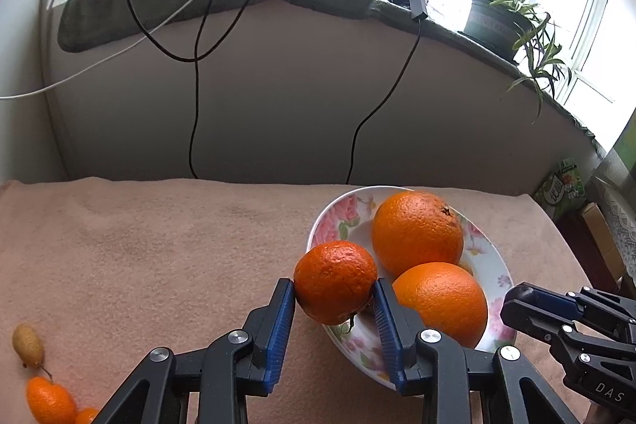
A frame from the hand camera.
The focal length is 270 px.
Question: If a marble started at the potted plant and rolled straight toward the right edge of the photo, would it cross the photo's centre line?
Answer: no

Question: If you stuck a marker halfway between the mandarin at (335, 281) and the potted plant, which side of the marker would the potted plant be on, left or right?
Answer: right

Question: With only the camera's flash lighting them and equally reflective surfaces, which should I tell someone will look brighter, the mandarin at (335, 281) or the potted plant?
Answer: the mandarin

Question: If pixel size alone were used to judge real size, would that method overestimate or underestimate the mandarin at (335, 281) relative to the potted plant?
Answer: overestimate

